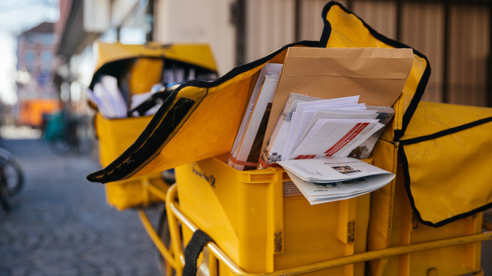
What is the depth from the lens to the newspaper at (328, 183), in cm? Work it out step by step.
Edges: (292, 182), (395, 174)
Actual size across the view ~ 27.5 cm
Size in the image = sqrt((395 - 292)**2 + (182 - 174)**2) = 103 px
Focal length ~ 340 px
Distance = focal length * actual size / size in the image = 340 * 27.5 / 103 = 90.8 cm
